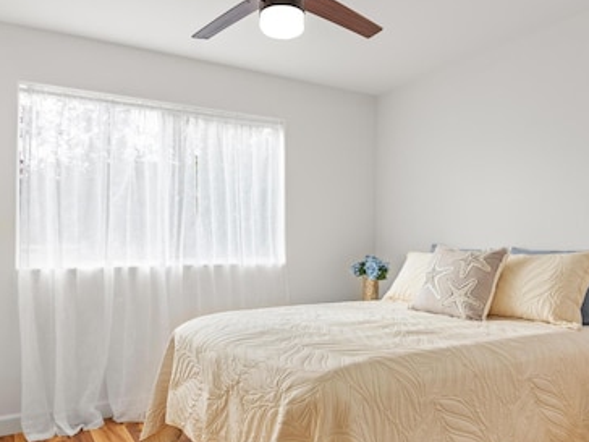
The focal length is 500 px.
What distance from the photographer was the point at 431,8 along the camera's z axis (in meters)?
2.93

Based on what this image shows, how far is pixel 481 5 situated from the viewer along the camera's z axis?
289 cm

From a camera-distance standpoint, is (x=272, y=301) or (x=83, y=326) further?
(x=272, y=301)

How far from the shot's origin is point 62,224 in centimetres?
326

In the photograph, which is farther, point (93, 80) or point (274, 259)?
point (274, 259)

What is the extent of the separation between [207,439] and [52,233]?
1.81 m

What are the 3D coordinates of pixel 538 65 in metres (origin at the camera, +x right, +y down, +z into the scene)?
(1.57, -0.99, 3.21)

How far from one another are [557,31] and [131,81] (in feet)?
9.19

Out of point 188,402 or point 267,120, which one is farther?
point 267,120

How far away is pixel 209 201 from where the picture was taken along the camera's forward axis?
12.4 ft

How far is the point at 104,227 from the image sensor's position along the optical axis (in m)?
3.38

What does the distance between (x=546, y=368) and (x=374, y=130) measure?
2982 mm

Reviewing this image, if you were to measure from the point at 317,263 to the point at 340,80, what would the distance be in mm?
1562

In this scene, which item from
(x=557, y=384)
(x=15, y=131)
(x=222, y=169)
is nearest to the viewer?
(x=557, y=384)

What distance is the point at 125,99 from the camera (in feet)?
11.5

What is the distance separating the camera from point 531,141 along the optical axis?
3.23m

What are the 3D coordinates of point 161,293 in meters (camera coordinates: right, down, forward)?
(-0.94, 0.52, 3.51)

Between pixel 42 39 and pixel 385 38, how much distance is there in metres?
2.22

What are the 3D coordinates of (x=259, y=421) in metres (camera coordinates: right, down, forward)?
(-0.13, 0.75, 1.84)

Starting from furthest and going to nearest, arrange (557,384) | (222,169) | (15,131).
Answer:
(222,169), (15,131), (557,384)

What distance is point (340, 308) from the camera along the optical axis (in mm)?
3161

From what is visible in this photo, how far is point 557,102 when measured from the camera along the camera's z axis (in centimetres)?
309

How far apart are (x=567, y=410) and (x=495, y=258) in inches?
36.5
